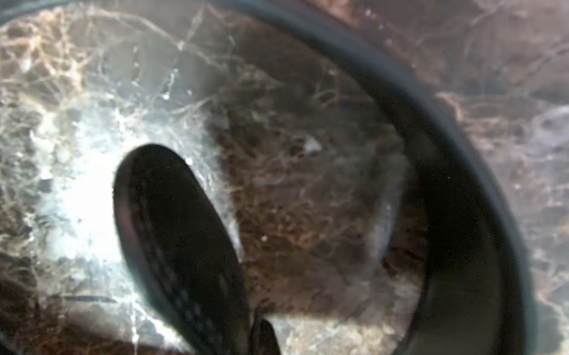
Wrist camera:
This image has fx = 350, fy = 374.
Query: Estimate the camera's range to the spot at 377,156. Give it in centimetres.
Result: About 8.8 cm from the camera.
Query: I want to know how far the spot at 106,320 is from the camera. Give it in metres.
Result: Roughly 0.109 m.
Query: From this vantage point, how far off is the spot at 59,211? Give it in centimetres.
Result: Roughly 9.3 cm from the viewpoint.
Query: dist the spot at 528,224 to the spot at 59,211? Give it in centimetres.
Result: It's about 12.2 cm.
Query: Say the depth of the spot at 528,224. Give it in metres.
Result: Looks like 0.097 m.
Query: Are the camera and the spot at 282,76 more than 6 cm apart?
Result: yes
